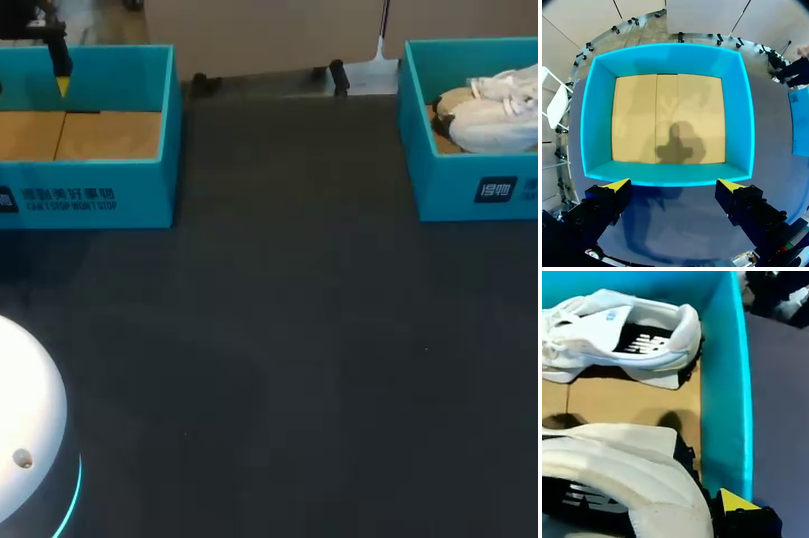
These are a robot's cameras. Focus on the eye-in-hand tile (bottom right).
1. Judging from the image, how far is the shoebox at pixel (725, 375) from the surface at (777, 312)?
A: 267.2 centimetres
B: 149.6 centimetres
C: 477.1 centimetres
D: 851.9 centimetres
B
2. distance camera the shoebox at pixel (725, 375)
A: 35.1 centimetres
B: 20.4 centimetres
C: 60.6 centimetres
B
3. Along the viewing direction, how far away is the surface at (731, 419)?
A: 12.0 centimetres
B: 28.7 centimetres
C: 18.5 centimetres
C
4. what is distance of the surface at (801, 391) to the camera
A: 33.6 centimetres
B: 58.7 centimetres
A
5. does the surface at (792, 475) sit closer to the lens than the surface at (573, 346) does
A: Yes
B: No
B
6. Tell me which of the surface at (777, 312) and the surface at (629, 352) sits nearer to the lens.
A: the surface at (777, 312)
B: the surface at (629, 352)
B
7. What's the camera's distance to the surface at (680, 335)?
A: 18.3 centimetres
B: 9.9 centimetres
A
